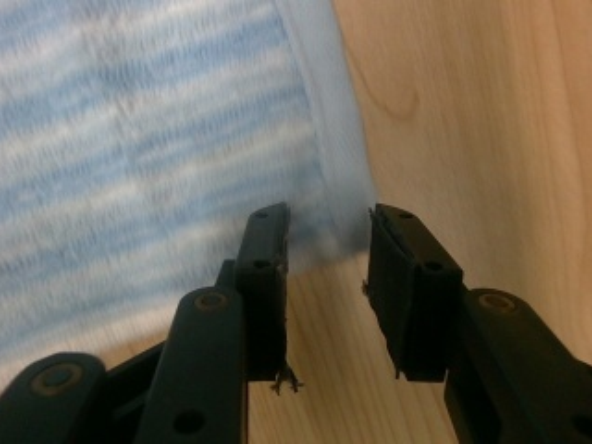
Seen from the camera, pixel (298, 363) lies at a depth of 0.128 m.
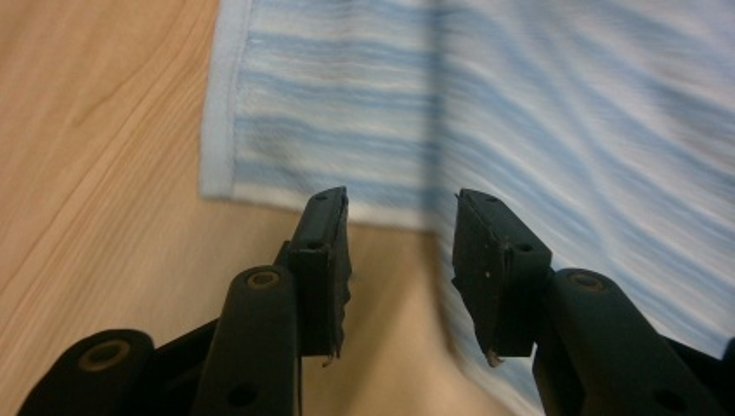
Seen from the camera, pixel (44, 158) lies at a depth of 0.156 m.
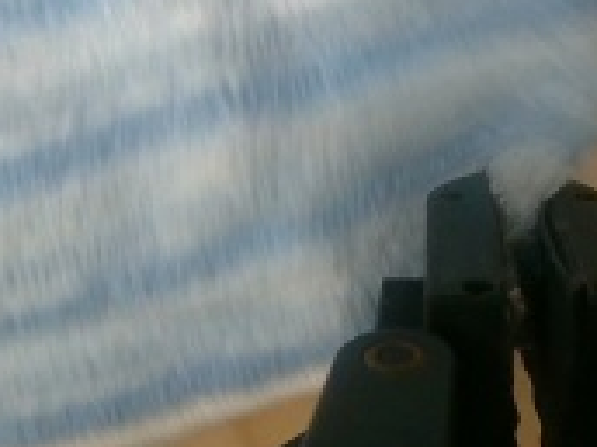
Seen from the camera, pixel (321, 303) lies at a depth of 0.099 m.
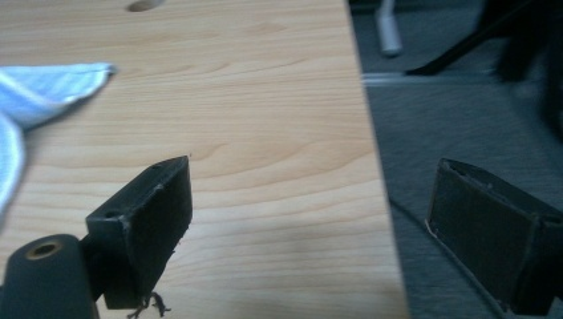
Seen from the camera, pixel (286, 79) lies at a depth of 0.226 m.
